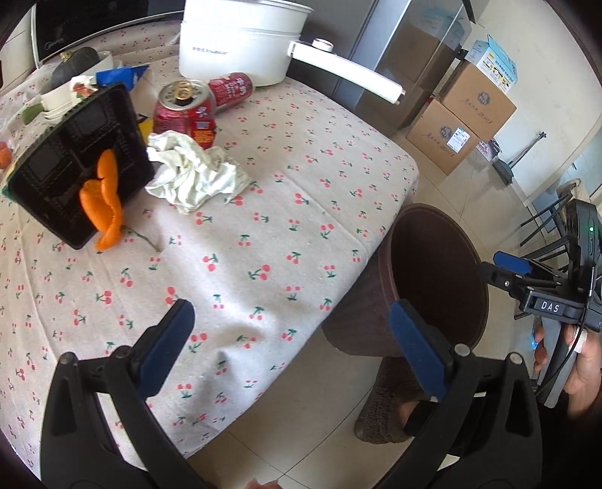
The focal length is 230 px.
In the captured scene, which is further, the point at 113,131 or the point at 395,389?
the point at 395,389

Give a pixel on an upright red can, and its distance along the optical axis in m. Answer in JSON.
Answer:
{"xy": [184, 109], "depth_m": 0.155}

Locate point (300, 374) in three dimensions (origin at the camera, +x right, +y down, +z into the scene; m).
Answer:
(0.021, 0.296, 0.432)

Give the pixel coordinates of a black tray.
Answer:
(64, 158)

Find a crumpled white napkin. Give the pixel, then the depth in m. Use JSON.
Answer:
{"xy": [192, 173], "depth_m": 0.169}

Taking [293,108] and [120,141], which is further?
[293,108]

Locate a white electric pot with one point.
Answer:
(241, 38)

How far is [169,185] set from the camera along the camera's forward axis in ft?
0.565

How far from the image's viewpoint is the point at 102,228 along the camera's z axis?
0.149m

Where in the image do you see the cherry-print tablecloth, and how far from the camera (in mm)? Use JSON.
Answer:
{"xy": [271, 211], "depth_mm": 216}

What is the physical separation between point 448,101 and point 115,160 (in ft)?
4.159

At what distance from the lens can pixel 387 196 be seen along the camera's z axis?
10.85 inches

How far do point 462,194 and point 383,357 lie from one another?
1.036m

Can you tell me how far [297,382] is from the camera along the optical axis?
1.384 ft

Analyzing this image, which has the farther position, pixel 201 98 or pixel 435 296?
pixel 435 296

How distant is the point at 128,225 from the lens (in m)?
0.180

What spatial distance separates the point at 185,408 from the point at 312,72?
0.692m

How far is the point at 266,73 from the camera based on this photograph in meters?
0.323

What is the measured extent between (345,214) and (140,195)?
0.706 feet

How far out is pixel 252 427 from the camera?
348mm

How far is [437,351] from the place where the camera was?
64 mm

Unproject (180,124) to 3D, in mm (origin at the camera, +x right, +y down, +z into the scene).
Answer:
(-97, -98, 169)
